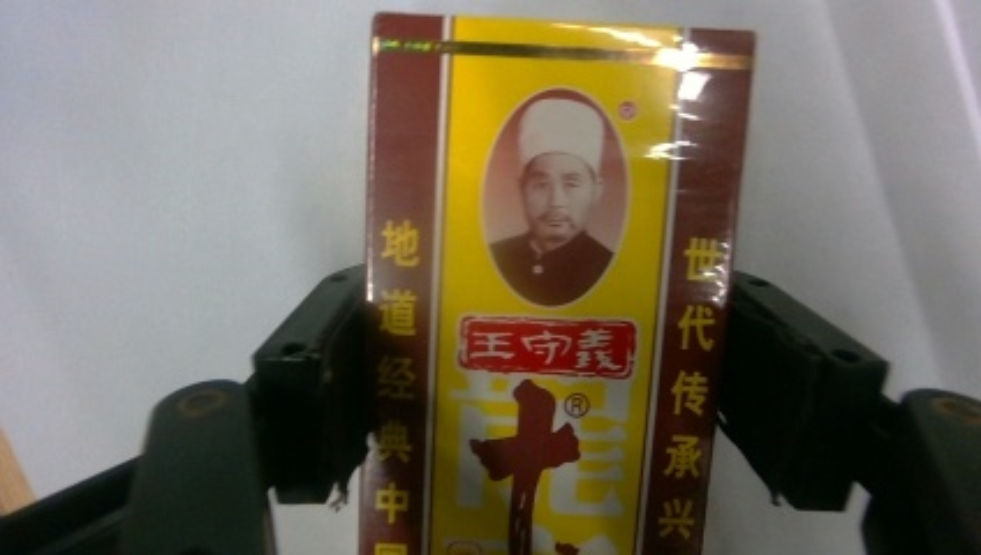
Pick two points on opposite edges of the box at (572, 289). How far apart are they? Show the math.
Actual span ≈ 5.1 cm
Endpoints: (369, 283), (725, 295)
Span in the image = √((725 − 369)² + (295 − 283)²) = 356 px
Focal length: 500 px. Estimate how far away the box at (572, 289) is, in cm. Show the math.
Depth = focal length × actual span ÷ span in the image = 500 × 5.1 ÷ 356 = 7.2 cm
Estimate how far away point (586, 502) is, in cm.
8.2
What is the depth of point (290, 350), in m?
0.062
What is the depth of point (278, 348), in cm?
6.1
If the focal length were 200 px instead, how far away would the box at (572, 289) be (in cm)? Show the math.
Depth = focal length × actual span ÷ span in the image = 200 × 5.1 ÷ 356 = 2.9 cm
